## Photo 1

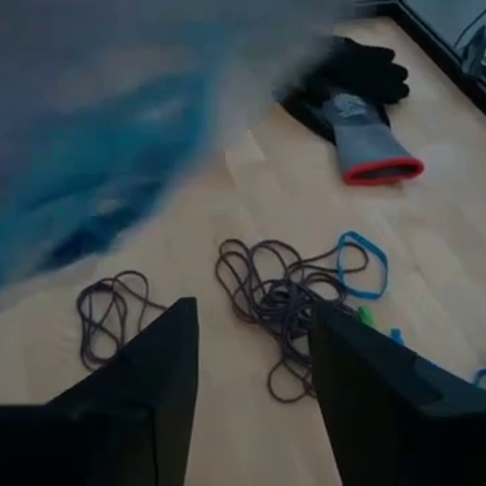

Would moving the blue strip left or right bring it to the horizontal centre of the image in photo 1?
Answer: left
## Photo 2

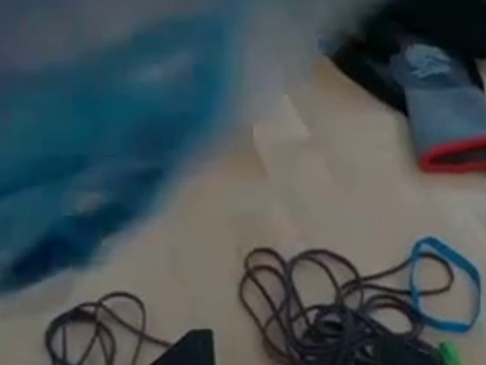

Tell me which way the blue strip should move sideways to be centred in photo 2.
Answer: left
